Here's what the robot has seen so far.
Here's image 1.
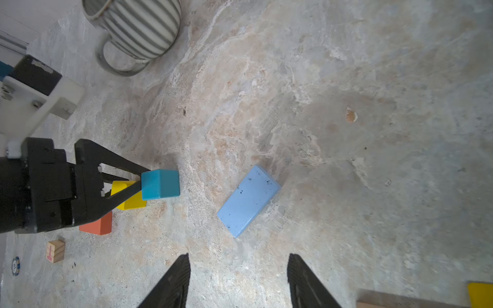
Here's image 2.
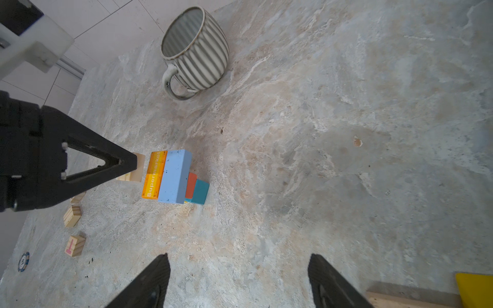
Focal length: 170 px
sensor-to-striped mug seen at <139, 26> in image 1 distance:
7.3 inches
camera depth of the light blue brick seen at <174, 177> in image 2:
8.0 inches
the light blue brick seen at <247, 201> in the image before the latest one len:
2.4 inches
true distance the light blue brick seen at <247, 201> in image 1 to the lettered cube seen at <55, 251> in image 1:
15.1 inches
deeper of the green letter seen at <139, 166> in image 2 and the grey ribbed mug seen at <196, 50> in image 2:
The grey ribbed mug
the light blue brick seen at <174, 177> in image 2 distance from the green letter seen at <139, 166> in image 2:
1.6 inches
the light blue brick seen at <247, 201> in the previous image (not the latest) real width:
1.2 inches
